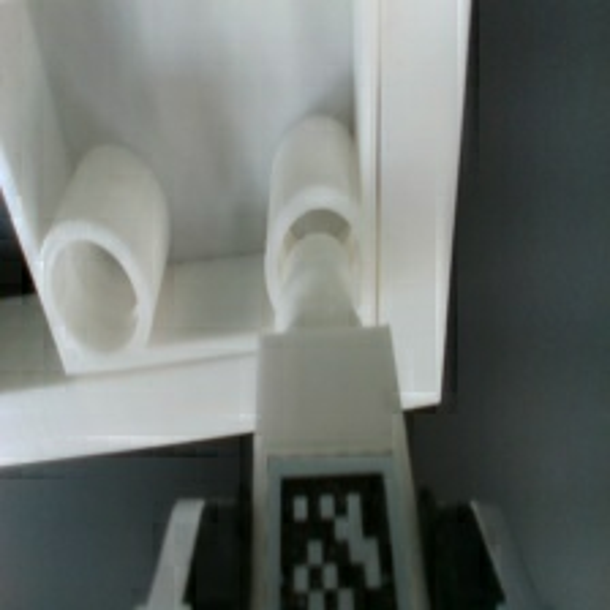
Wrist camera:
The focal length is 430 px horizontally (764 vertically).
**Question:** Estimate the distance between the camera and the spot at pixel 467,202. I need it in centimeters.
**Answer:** 15.5 centimeters from the camera.

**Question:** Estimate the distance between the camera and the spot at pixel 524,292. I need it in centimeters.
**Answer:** 17.0 centimeters from the camera.

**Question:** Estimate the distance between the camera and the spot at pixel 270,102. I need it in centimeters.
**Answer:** 13.7 centimeters from the camera.

